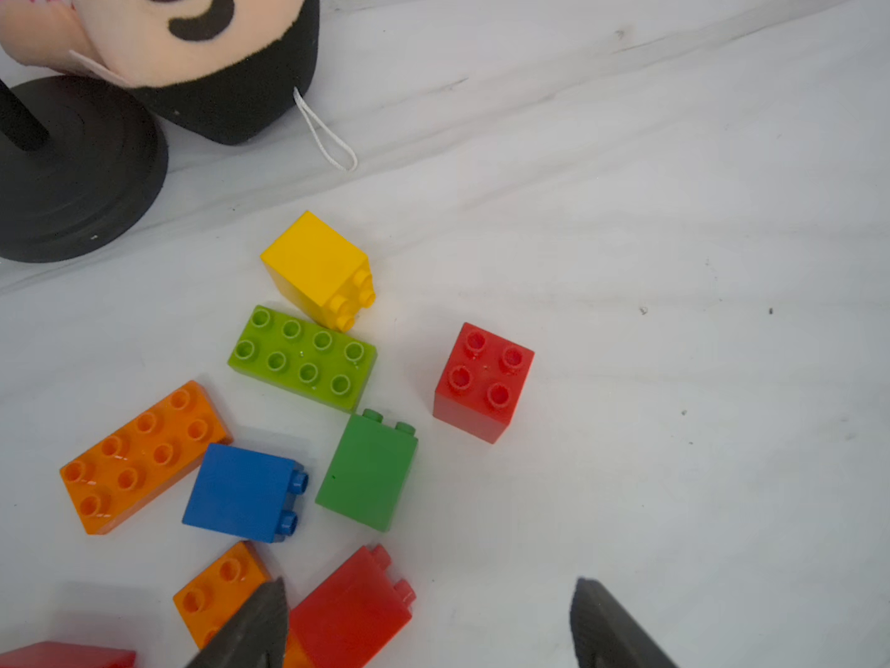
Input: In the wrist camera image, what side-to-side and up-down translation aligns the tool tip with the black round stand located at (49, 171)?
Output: left 0.198 metres, up 0.074 metres
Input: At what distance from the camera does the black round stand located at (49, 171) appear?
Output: 0.219 metres
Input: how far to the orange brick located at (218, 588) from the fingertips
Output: 0.114 metres
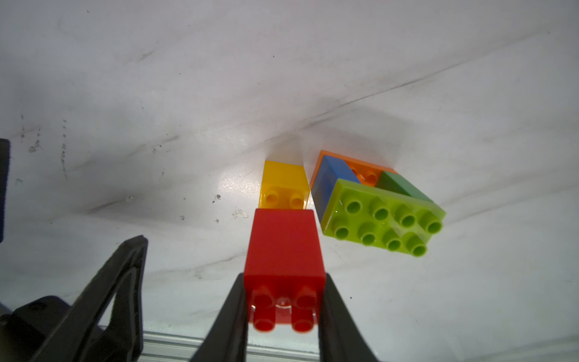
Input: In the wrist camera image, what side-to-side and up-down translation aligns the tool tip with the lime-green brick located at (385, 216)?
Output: right 0.055 metres, up 0.019 metres
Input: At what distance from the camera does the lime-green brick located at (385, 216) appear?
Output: 0.110 metres
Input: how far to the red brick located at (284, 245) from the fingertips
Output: 0.025 metres
